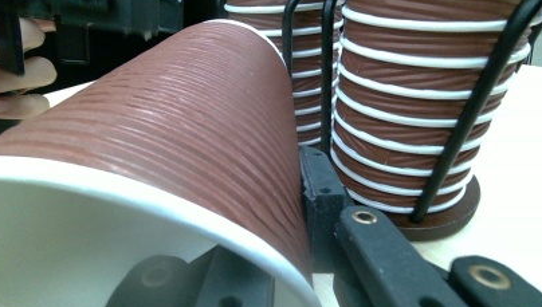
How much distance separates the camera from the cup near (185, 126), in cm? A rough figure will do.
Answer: 6 centimeters
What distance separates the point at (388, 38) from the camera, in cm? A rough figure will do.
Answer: 13 centimeters
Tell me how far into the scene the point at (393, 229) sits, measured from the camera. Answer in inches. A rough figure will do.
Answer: 3 inches
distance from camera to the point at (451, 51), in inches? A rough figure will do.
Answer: 5 inches
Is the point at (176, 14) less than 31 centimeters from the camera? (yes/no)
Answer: yes
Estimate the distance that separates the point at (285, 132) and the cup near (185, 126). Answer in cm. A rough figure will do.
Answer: 4 centimeters
